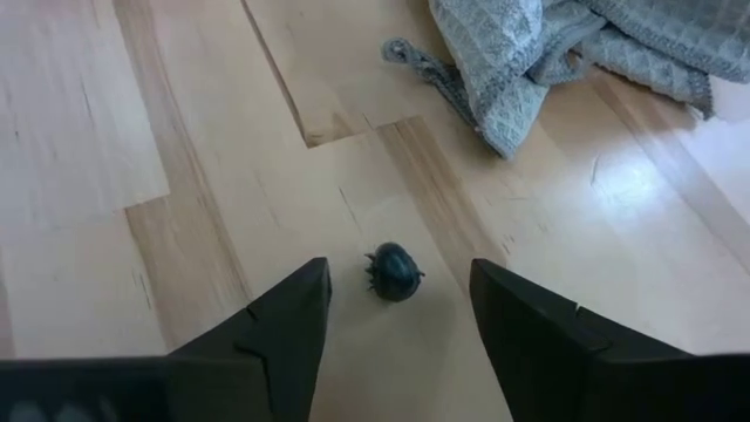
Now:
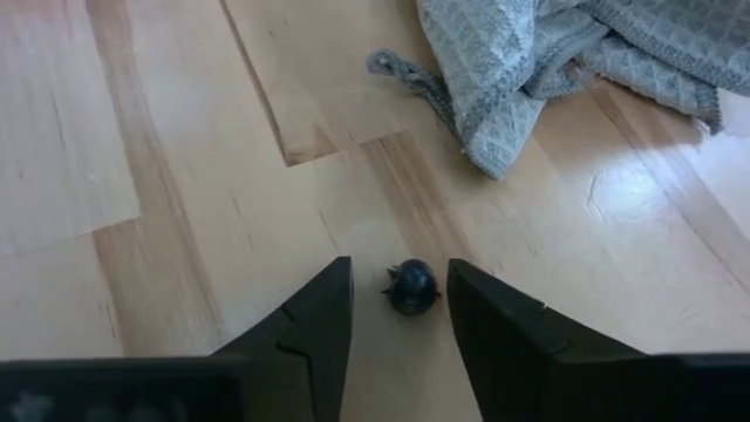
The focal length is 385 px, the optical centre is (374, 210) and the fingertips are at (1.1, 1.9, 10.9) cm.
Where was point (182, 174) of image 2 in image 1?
[207, 154]
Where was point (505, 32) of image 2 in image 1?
[516, 15]
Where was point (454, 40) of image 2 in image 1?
[466, 26]
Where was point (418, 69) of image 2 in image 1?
[430, 58]
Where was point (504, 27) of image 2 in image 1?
[515, 10]
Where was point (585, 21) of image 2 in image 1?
[583, 14]
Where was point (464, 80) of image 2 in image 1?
[478, 61]
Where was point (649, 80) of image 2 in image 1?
[645, 69]
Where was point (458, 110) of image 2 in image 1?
[472, 90]
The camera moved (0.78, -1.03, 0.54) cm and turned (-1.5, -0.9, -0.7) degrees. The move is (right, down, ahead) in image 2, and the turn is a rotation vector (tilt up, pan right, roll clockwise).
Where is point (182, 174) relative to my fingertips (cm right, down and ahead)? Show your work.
Same point in image 1: (207, 154)
Lens distortion: small
Without the rotation = (207, 154) rotated by (1.5, 0.9, 0.7) degrees = (214, 142)
Disparity in x = 214 - 182 = 32 px
Pixels from centre = 214 - 374 = -160 px
Depth = (focal length · move right - pixels from centre · move ahead) / disparity = (385 · 0.78 - (-160) · 0.54) / 32 = (300.3 - (-86.4)) / 32 = 386.7 / 32 = 12.1 cm
Right of the camera = (x - centre x) · depth / focal length = (182 - 374) · 12.1 / 385 = -6.0 cm
Down from the camera = (y - centre y) · depth / focal length = (174 - 210) · 12.1 / 385 = -1.1 cm
Offset = (right, down, depth) - fingertips = (-6.0, -1.1, 12.1) - (1.1, 1.9, 10.9) = (-7.1, -3.0, 1.2) cm
Between the fingers? no
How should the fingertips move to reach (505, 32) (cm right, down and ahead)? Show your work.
Same point in image 1: (516, 15)
Lens distortion: small
Without the rotation = (516, 15) rotated by (1.5, 0.9, 0.7) degrees = (527, 3)
Disparity in y = 3 - 32 = -29 px
Pixels from centre = 3 - 210 = -207 px
Depth = (focal length · move down - pixels from centre · move ahead) / disparity = (385 · (-1.03) - (-207) · 0.54) / (-29) = (-396.55 - (-111.78)) / (-29) = -284.77 / (-29) = 9.8 cm
Right of the camera = (x - centre x) · depth / focal length = (505 - 374) · 9.8 / 385 = 3.3 cm
Down from the camera = (y - centre y) · depth / focal length = (32 - 210) · 9.8 / 385 = -4.5 cm
Offset = (right, down, depth) - fingertips = (3.3, -4.5, 9.8) - (1.1, 1.9, 10.9) = (2.2, -6.4, -1.1) cm
Between the fingers? no
